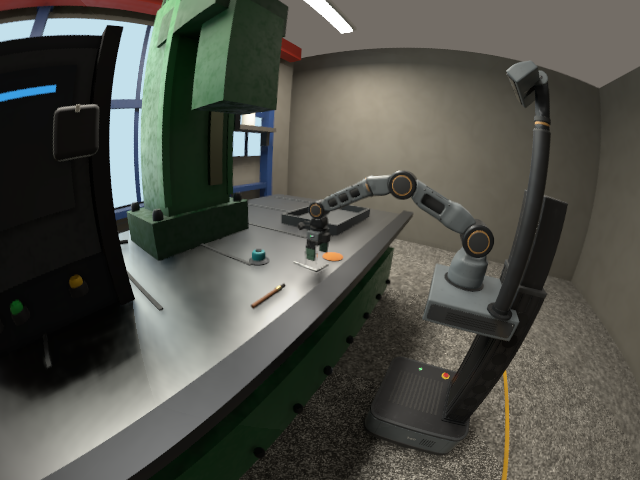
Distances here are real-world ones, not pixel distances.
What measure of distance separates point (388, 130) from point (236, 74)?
336.5 cm

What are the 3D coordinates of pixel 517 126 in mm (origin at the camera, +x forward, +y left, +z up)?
(2481, -2924, 1681)

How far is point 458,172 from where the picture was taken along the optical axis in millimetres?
3188

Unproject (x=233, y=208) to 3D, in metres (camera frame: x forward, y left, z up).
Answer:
(1.320, 0.493, 0.180)

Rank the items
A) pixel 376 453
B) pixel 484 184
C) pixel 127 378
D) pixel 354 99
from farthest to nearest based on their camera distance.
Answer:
pixel 354 99 > pixel 484 184 > pixel 376 453 > pixel 127 378

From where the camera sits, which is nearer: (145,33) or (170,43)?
(170,43)

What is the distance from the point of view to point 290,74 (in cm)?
363.1

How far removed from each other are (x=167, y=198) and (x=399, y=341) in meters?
1.796

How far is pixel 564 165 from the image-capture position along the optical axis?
220.7 centimetres

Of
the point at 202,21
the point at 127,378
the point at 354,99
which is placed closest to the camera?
the point at 127,378

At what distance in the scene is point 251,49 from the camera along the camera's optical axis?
28.57 inches

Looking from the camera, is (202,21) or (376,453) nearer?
(202,21)

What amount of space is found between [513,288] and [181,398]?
843 millimetres

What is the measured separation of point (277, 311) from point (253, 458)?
733mm

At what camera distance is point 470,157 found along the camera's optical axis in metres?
3.025

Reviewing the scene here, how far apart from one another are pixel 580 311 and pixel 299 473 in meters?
3.604

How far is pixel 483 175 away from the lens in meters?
2.996

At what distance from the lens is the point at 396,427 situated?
830 millimetres

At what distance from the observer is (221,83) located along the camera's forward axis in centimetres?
69.6

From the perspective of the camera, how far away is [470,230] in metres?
0.668

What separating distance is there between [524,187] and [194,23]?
13.612ft

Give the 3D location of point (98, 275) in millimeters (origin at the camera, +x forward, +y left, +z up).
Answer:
(560, 730, -117)

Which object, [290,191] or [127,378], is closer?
[127,378]
